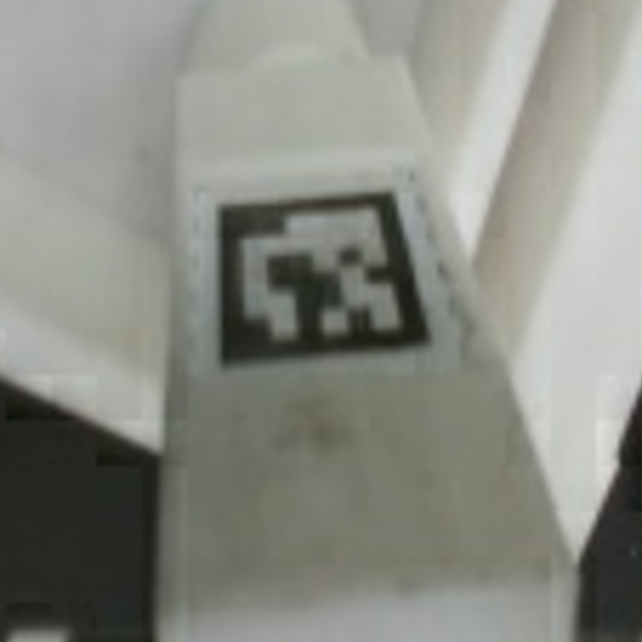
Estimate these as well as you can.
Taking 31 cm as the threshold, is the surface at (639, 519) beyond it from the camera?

no

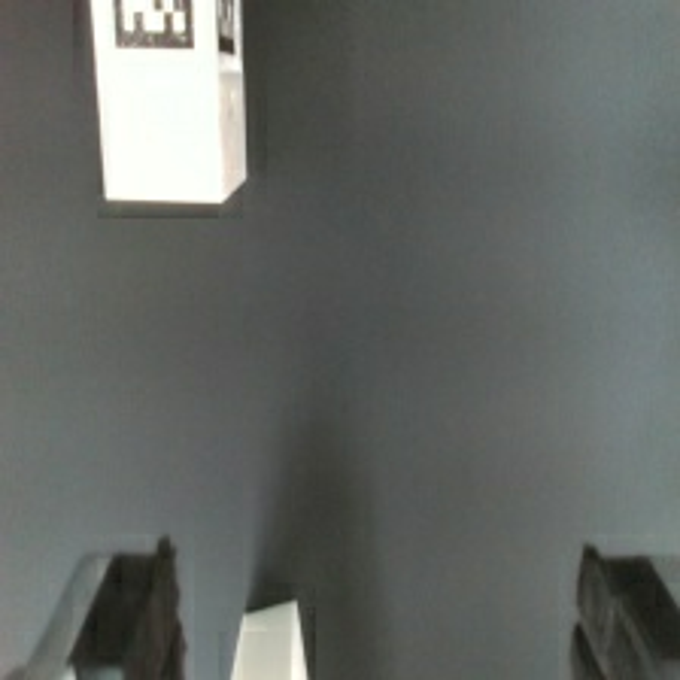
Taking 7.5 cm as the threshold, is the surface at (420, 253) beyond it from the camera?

yes

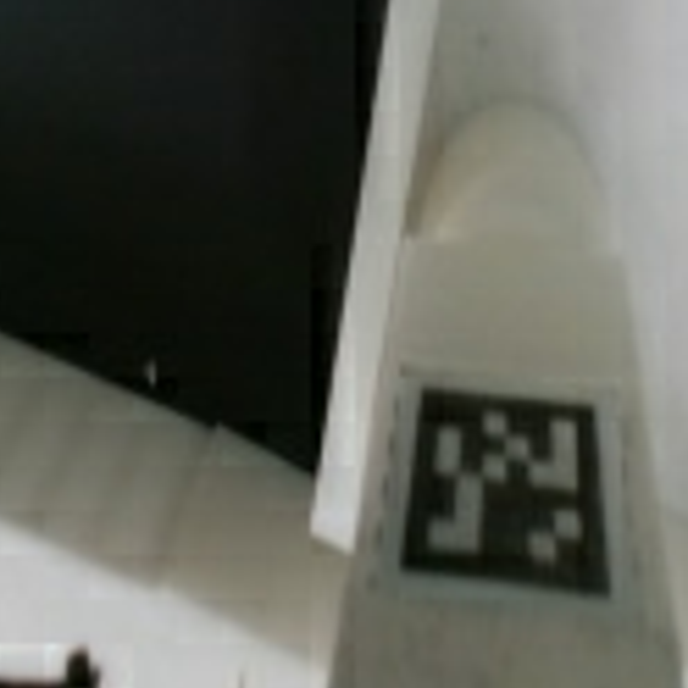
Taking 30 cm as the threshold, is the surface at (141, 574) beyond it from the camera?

no

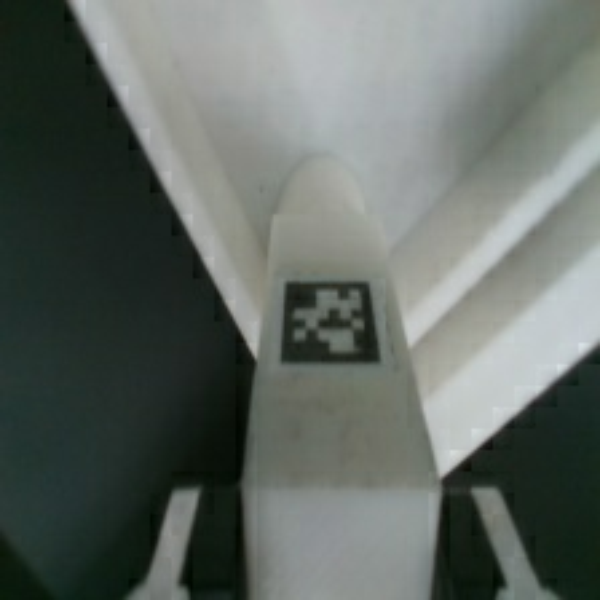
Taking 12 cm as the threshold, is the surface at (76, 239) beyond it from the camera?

yes

